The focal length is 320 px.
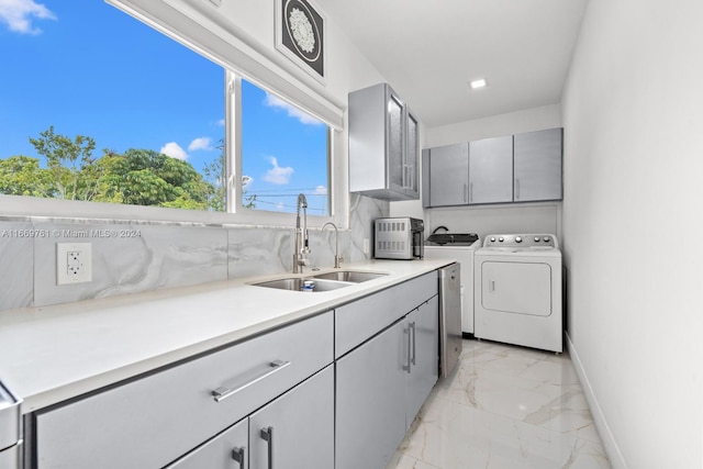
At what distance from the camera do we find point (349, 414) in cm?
108

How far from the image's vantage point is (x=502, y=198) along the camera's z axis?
11.3 ft

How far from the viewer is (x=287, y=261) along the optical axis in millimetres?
1762

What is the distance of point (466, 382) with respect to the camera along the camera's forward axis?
2264 millimetres

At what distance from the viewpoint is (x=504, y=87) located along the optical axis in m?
3.14

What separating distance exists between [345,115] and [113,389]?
223 cm

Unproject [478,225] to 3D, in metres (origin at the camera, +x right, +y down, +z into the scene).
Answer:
(1.58, -0.11, 3.91)

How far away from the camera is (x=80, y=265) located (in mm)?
955

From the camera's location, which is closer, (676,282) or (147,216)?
(676,282)

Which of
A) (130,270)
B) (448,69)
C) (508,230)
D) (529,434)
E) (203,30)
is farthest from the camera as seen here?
(508,230)

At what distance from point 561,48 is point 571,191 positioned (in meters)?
1.14

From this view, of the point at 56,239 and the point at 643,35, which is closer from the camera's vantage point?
the point at 56,239

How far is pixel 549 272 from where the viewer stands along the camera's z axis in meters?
2.81

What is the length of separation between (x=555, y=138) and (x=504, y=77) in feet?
2.78

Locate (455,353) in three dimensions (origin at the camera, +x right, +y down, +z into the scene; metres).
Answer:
(0.78, 0.89, 2.37)

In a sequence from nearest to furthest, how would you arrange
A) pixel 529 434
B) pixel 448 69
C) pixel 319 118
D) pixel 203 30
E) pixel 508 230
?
pixel 203 30
pixel 529 434
pixel 319 118
pixel 448 69
pixel 508 230

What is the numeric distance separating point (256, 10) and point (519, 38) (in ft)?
6.42

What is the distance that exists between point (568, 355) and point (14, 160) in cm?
367

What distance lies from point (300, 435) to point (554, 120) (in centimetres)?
408

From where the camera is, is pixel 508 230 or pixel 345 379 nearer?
pixel 345 379

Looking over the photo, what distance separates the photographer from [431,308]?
196cm

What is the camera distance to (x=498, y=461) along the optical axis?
148cm

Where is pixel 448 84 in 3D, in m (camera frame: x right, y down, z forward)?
(0.95, -1.47, 3.08)
